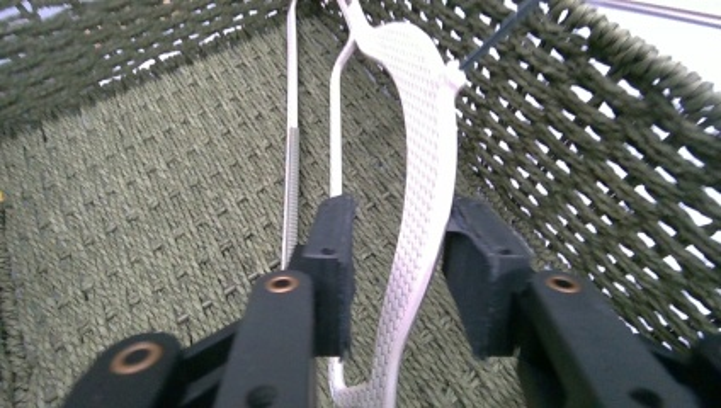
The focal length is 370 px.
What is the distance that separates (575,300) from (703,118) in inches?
3.12

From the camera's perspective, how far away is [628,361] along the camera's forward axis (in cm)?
5.1

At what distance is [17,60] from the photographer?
0.22 metres

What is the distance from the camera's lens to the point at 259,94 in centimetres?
25.6

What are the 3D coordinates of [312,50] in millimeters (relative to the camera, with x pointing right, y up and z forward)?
(-37, 115, 276)

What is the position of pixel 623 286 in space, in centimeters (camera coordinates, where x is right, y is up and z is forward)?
(11.4, -3.6, 15.9)

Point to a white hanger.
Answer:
[420,170]

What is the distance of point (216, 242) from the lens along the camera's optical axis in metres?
0.20

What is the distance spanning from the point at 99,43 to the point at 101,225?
120mm

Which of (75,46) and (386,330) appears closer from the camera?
(386,330)

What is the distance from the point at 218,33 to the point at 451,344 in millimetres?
266

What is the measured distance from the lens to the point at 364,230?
0.21 m

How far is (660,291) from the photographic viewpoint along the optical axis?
14.4cm

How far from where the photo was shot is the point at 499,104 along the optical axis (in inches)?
6.62

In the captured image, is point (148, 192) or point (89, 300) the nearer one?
point (89, 300)

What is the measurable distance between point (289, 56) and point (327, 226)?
219mm

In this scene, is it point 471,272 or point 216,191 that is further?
point 216,191

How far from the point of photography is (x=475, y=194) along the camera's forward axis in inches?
8.33
